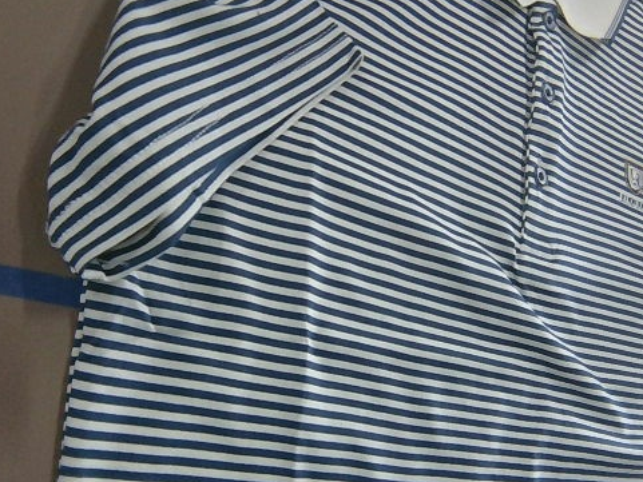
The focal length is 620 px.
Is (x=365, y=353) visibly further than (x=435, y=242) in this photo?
No

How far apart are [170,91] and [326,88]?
0.255ft

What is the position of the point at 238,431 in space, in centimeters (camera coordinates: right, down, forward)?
(-3.2, 7.3, 23.6)

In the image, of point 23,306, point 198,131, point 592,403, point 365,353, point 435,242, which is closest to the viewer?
point 23,306

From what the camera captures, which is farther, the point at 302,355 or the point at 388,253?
the point at 388,253

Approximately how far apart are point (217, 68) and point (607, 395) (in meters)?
0.271

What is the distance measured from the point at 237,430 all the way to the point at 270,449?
0.016 meters

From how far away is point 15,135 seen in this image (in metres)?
0.221

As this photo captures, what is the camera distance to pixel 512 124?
0.347m

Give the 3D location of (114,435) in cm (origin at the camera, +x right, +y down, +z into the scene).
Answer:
(-7.1, 6.7, 21.5)

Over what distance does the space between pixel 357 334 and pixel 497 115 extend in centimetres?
15.6

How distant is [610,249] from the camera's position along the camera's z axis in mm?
374

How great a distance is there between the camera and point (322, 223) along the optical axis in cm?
27.2

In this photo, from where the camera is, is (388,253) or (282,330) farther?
(388,253)

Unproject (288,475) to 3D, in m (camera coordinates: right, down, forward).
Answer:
(-0.013, 0.093, 0.241)

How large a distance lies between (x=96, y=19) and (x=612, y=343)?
315mm

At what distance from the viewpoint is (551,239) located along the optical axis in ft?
1.135

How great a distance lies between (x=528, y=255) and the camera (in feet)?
1.092

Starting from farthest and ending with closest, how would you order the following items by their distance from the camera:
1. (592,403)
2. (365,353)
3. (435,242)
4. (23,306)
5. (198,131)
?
(592,403), (435,242), (365,353), (198,131), (23,306)

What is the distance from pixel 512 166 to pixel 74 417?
0.251 meters

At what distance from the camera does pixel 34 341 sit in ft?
0.694

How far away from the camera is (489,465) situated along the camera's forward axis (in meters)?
0.287

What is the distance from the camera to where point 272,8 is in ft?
0.907
